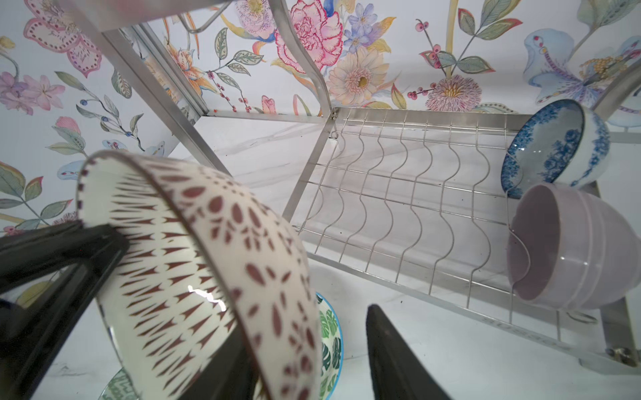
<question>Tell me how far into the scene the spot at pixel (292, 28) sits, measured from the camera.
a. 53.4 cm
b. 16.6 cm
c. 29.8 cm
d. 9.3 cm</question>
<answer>c</answer>
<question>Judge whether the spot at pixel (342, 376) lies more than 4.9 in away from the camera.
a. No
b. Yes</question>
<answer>b</answer>
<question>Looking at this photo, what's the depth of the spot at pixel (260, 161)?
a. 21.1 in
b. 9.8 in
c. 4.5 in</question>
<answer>a</answer>
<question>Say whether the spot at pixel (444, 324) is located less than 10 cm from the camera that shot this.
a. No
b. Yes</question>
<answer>a</answer>
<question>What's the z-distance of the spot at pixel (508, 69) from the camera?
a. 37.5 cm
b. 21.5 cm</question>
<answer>a</answer>
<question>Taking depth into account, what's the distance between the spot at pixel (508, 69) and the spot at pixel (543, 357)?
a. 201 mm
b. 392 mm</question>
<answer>b</answer>
